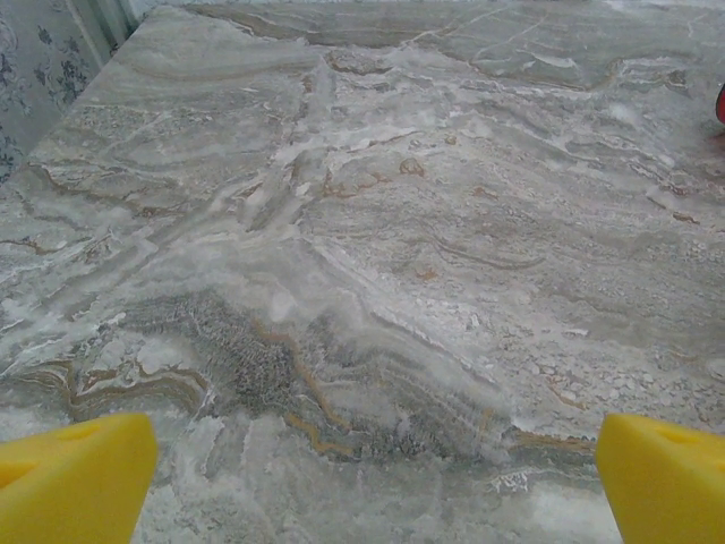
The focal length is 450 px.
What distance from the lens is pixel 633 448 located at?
0.264 feet

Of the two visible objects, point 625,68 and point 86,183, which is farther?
point 625,68

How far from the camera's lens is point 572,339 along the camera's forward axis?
0.179 metres

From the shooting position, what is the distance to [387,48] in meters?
0.332

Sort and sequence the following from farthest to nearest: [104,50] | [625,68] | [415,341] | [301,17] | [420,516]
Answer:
1. [104,50]
2. [301,17]
3. [625,68]
4. [415,341]
5. [420,516]

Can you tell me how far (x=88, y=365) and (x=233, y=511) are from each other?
89mm

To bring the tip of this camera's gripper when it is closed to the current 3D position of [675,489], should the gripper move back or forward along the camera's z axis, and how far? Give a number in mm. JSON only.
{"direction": "back", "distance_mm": 23}

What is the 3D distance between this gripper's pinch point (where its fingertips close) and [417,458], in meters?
0.070

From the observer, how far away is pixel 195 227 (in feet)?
0.745

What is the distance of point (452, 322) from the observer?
0.186 m

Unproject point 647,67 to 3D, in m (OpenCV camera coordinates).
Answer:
(0.192, -0.141, 0.302)

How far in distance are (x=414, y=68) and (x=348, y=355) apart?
226 mm

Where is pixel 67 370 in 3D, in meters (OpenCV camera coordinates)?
(-0.123, 0.040, 0.180)

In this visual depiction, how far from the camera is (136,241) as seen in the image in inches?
8.76

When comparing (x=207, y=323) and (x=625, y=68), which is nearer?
(x=207, y=323)

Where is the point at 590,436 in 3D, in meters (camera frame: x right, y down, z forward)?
(0.079, 0.058, 0.156)

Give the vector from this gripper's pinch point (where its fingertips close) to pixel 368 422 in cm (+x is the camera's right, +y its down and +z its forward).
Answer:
(-0.1, 2.0, 7.0)

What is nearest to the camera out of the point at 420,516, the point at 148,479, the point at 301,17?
the point at 148,479

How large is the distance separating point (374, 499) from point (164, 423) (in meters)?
0.082

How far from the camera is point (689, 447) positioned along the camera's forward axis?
7.3 centimetres

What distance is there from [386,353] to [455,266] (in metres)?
0.054

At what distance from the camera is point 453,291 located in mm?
196

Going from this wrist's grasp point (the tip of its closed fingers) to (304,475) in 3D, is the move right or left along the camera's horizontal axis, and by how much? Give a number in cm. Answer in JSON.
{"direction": "left", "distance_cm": 2.3}

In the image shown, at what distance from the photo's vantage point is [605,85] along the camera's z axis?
29.0cm

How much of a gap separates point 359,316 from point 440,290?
0.038 metres

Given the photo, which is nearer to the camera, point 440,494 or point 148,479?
point 148,479

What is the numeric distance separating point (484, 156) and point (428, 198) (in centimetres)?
4.7
